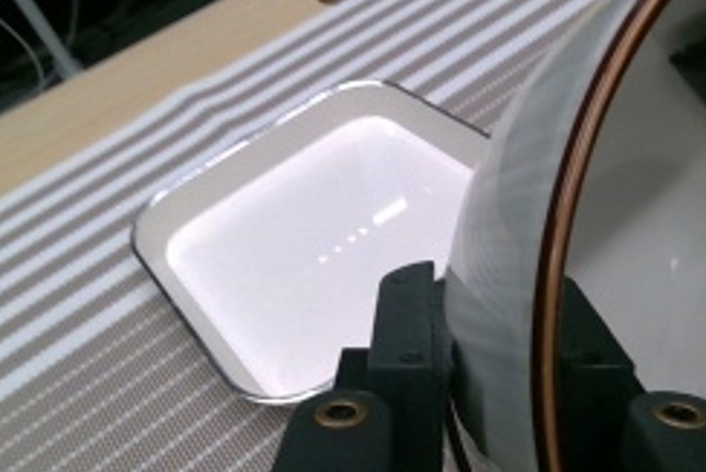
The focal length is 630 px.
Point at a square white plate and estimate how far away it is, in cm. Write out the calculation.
Pixel: (273, 238)
Edges: (192, 326), (466, 128)
Apparent size = √((466 − 192)² + (326 − 128)²) = 338 px
Actual size ≈ 15.0 cm
Distance = focal length × actual size ÷ apparent size = 630 × 15.0 ÷ 338 = 28.0 cm
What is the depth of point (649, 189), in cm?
11.8
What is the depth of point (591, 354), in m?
0.07
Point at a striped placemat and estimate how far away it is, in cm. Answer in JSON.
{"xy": [39, 398], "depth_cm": 25.9}
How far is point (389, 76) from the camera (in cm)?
36.5
